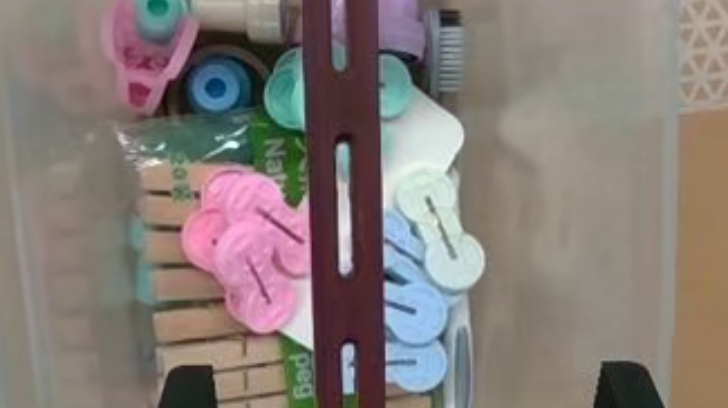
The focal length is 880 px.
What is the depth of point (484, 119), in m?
0.392
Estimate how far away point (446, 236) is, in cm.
35.1
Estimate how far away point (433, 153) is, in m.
0.357
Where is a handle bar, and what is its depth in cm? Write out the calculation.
Position in the image: (346, 99)
Opposite edges: (311, 176), (380, 174)
Size in pixels = sqrt((380 - 311)**2 + (176 - 174)**2) = 69 px
Physical size ~ 1.6 cm
Depth = focal length * physical size / size in pixels = 880 * 1.6 / 69 = 20.4 cm
